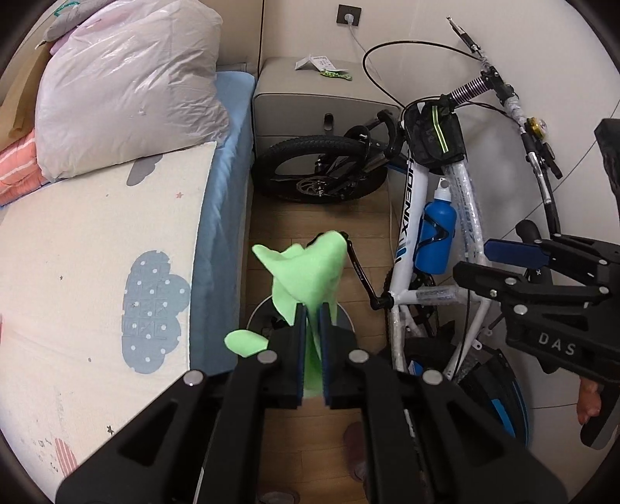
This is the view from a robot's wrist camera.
point (376, 57) to point (189, 247) depth separation ... 42.2 cm.
closest to lens, point (159, 133) or point (251, 164) ... Point (159, 133).
depth reading for point (417, 394) ... 6.3 cm.
range to point (451, 84) ... 48.0 cm.
point (367, 139) observed depth ... 52.6 cm.
Distance (point (451, 84), point (251, 164)) ... 67.1 cm.
